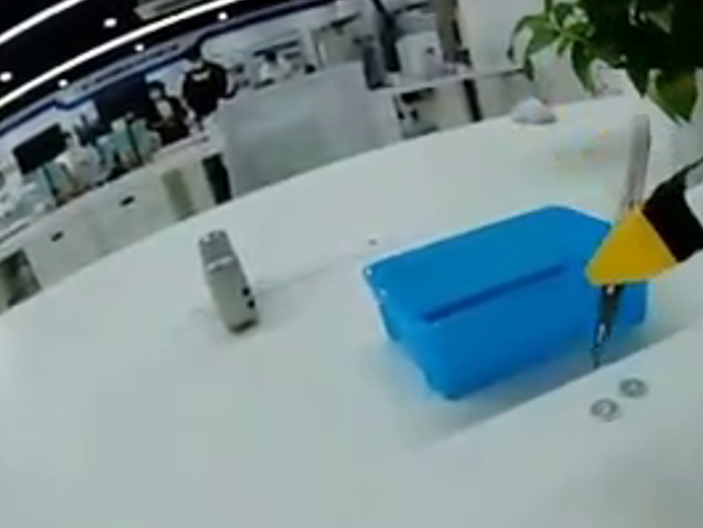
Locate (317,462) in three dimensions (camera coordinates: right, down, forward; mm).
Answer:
(-21, 111, 302)

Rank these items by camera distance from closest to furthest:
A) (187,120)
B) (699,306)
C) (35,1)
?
(699,306)
(35,1)
(187,120)

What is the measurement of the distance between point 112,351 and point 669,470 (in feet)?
1.771

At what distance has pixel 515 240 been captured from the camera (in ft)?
1.386

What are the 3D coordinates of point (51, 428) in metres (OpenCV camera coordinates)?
(-0.281, 0.133, 0.449)

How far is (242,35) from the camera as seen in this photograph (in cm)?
501.0

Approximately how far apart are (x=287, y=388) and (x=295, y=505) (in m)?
0.120

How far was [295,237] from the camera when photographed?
71.6 cm

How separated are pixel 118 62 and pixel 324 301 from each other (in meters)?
5.371

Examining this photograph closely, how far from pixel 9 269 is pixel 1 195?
89.38 inches

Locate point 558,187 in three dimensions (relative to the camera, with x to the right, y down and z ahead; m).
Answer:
(0.243, -0.100, 0.641)

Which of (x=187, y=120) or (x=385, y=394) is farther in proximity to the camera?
(x=187, y=120)

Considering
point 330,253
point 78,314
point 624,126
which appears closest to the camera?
point 330,253

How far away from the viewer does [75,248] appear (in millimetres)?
2447

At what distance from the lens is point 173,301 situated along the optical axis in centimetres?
64.5

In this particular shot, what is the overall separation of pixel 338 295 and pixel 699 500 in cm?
35.8

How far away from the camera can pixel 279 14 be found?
5.005m

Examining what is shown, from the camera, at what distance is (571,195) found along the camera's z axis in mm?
602

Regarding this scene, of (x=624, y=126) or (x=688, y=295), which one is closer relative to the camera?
(x=688, y=295)

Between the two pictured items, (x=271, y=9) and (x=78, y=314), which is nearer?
(x=78, y=314)

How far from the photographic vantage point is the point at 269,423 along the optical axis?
353 millimetres

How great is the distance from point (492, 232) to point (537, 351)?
0.408 ft

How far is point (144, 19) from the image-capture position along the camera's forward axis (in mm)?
4752
